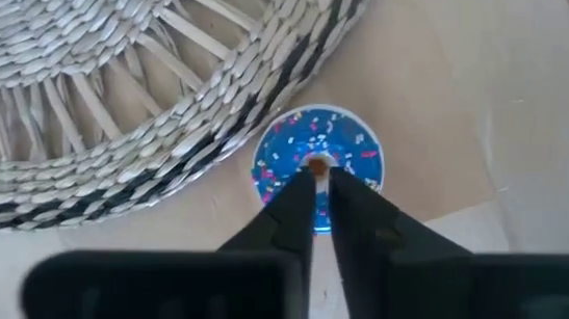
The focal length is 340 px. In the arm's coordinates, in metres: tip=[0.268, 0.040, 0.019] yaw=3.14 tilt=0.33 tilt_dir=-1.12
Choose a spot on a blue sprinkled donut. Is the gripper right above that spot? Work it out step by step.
Blue sprinkled donut: pixel (318, 131)
Where the gripper would land: (329, 173)
Gap right in the picture: about -0.003 m
Gap up in the picture: about 0.018 m
Picture right, in the arm's axes = (cos(yaw), sin(yaw)) = (cos(3.14), sin(3.14)) = (-1.000, 0.002)
Picture up, in the arm's axes = (-sin(yaw), cos(yaw)) = (-0.002, -1.000)
Move = gap right * picture right + gap up * picture up = -0.003 * (-1.000, 0.002) + 0.018 * (-0.002, -1.000) = (0.003, -0.018) m
Target = tip + move = (0.268, 0.040) + (0.003, -0.018) = (0.271, 0.022) m
Distance to move = sqrt(0.003^2 + (-0.018)^2) = 0.018 m
Lined up (within 0.02 m)? 0.018 < 0.02, so yes
